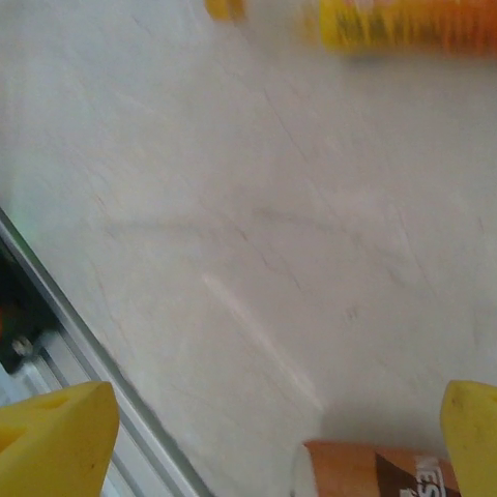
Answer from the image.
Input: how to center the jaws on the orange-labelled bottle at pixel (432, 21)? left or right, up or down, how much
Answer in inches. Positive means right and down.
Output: [3.0, -3.4]
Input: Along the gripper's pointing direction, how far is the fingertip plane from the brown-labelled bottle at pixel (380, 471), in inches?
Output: 3.0
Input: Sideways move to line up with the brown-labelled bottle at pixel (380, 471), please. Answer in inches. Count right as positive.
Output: 2.2
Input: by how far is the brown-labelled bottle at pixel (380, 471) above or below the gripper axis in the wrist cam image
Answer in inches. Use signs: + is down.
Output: 5.2
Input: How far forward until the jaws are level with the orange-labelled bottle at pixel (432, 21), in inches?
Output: 6.2
